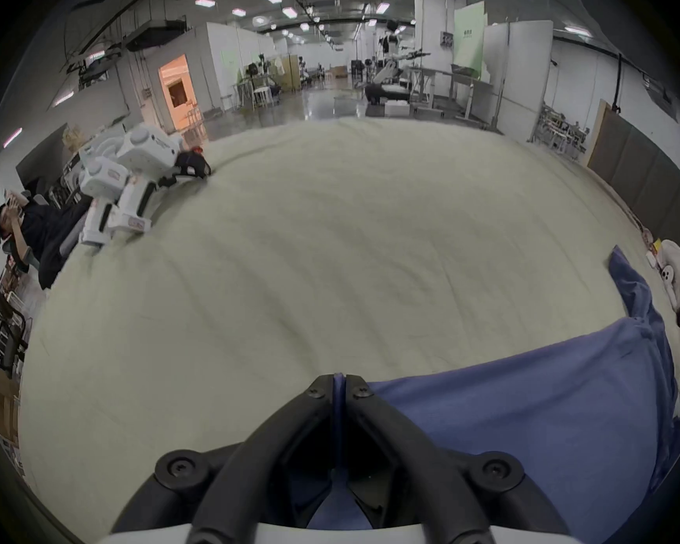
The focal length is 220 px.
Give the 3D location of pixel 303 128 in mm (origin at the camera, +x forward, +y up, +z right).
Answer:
(553, 414, -104)

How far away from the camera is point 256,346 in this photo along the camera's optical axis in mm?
171

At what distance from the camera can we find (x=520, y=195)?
305 mm

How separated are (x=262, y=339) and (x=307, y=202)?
196 millimetres

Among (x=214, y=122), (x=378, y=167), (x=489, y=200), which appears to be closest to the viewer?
(x=489, y=200)

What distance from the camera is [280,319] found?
0.609ft

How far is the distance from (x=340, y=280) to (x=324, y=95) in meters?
5.326

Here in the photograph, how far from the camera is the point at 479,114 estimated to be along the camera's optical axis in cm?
248.6

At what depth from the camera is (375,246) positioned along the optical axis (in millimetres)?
234

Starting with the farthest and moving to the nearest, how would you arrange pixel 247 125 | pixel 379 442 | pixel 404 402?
1. pixel 247 125
2. pixel 404 402
3. pixel 379 442

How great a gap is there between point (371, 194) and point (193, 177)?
408mm

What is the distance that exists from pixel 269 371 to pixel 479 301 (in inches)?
7.75

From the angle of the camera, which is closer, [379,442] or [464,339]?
[379,442]

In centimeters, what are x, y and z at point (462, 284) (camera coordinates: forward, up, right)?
(19.7, -1.1, 12.0)

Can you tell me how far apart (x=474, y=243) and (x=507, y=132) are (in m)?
3.169

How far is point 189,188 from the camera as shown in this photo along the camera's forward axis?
15.49 inches

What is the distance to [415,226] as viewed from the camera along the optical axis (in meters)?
0.252

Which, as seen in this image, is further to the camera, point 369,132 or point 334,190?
point 369,132

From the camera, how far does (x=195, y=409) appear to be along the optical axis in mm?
135

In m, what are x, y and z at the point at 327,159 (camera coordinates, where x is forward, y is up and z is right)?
(0.390, 0.215, -0.023)

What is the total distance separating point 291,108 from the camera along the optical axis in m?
3.267

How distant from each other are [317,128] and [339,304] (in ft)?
1.836

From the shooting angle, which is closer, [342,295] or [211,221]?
[342,295]
